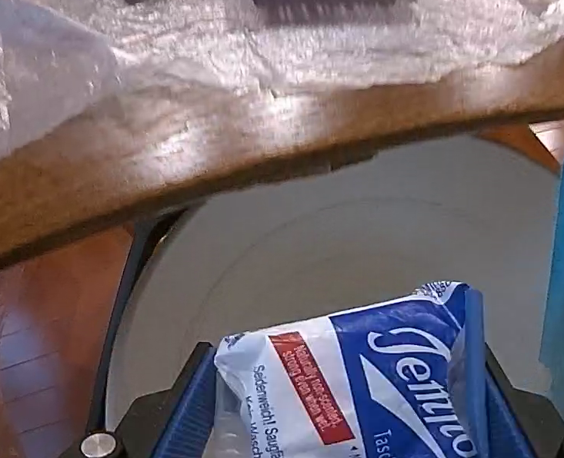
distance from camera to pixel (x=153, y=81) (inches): 5.2
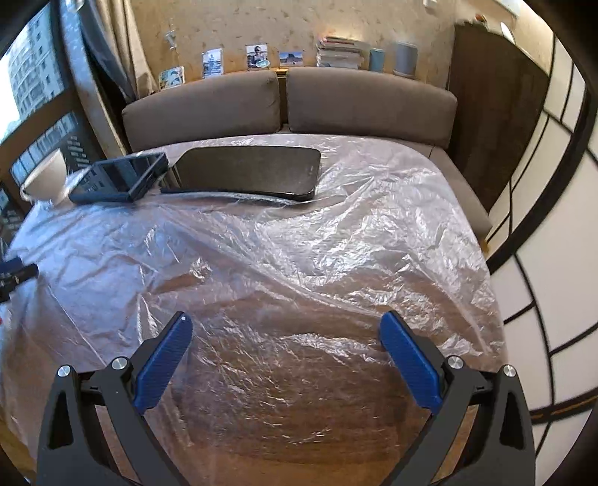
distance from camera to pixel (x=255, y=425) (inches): 3.3
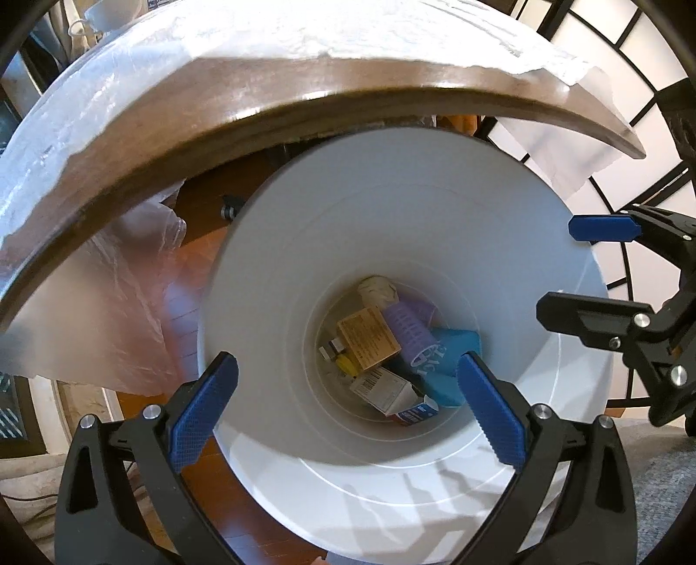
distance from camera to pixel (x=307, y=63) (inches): 2.6
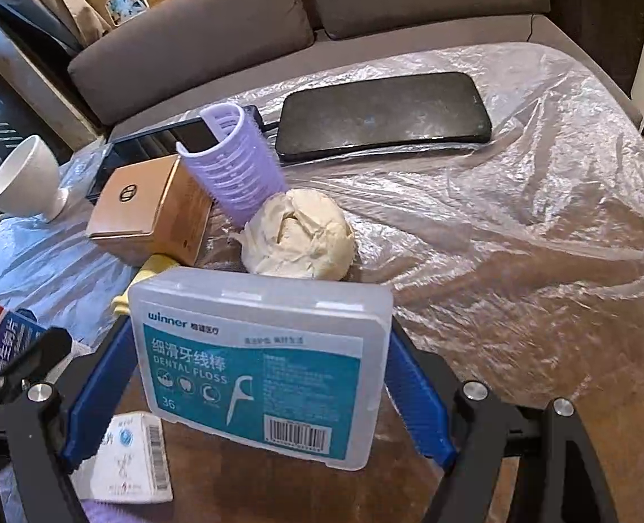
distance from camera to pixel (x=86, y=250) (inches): 9.3
